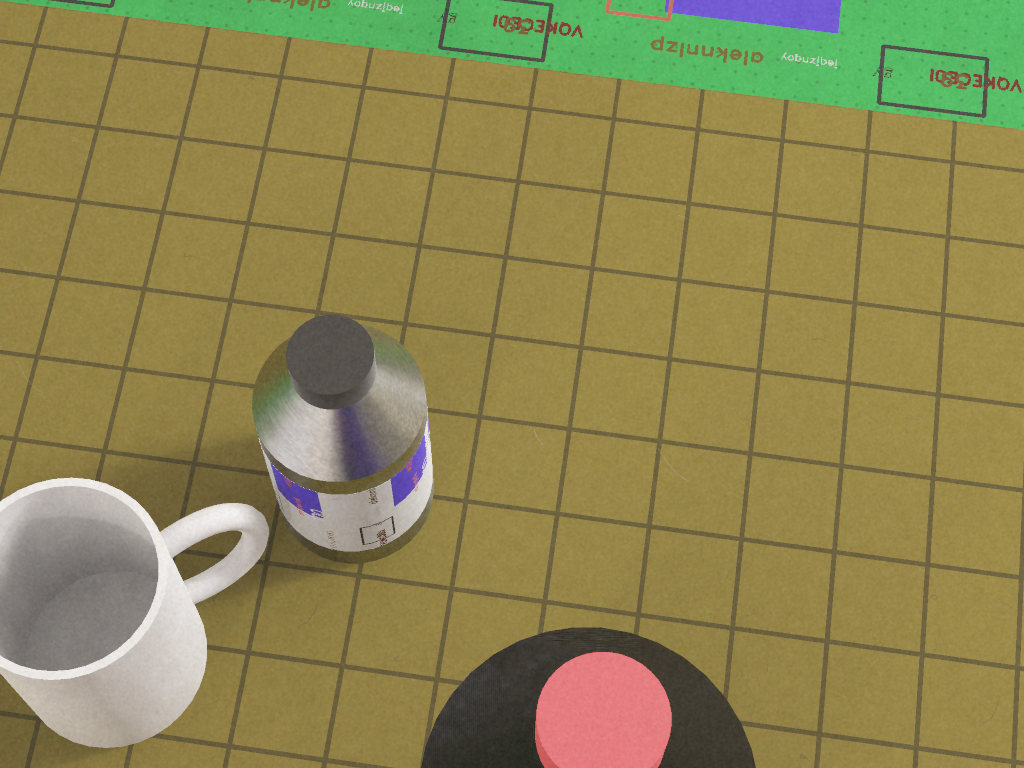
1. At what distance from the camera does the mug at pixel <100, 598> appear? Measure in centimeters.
76.2
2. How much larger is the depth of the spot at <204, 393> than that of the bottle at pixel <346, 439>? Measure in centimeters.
12.1
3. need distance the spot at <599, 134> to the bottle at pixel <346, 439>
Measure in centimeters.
23.4
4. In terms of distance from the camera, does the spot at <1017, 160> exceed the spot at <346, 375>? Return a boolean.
True
